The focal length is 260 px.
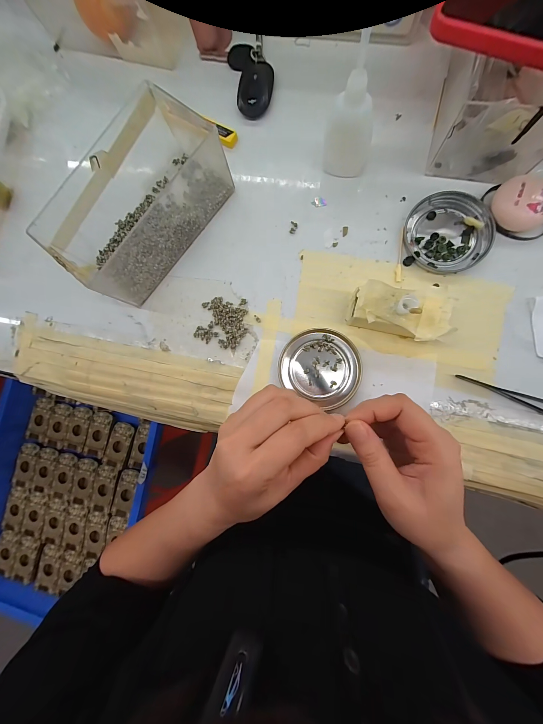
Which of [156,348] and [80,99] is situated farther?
[80,99]

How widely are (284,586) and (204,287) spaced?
0.905ft

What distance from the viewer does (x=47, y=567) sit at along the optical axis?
574 mm

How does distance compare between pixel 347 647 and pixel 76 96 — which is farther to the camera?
pixel 76 96

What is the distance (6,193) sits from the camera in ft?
1.05

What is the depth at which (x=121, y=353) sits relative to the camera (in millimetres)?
289

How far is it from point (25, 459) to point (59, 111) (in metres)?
0.67

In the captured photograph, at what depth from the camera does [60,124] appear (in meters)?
0.35

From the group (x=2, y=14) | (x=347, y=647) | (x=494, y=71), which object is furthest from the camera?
(x=2, y=14)

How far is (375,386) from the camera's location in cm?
25.4

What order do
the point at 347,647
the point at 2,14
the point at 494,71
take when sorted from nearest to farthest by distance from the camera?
the point at 347,647
the point at 494,71
the point at 2,14

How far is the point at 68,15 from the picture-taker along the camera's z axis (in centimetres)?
32.2

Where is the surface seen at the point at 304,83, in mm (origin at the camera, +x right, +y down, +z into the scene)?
(36, -303, 282)

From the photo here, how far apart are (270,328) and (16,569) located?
32.07 inches

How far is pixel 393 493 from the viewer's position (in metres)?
0.17

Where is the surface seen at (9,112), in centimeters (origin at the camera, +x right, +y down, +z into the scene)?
(-31.5, -30.0, 31.1)

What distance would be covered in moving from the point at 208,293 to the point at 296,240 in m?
0.11

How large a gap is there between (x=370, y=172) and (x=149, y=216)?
0.798 ft

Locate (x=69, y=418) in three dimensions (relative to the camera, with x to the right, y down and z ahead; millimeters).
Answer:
(-463, 131, 594)

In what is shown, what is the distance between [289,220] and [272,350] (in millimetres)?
142

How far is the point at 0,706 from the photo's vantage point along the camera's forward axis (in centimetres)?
16.0

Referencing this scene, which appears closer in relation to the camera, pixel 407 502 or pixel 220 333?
pixel 407 502

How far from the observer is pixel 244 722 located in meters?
0.12
